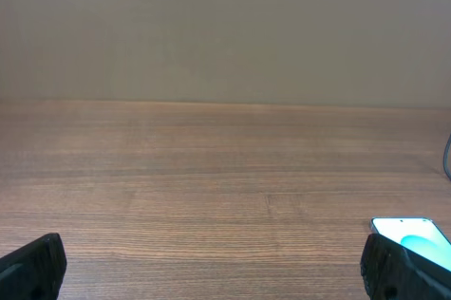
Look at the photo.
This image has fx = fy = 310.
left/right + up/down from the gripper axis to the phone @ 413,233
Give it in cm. The in-plane displacement from the gripper axis to the phone @ 413,233 amounts to 21.0 cm to the right and 16.0 cm down.
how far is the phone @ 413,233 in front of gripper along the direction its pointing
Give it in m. The approach-axis offset between the TCP and the phone @ 413,233 is 0.179 m.
